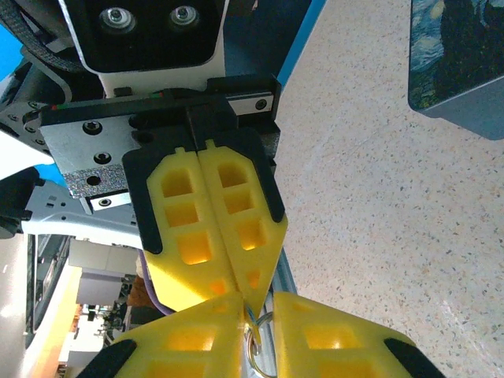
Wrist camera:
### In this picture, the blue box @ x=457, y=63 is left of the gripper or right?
Right.

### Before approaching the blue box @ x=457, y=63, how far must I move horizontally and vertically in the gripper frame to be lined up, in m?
Right 0.113 m and up 0.061 m.

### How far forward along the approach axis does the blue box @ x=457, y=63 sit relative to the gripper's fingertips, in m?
Approx. 0.119 m.

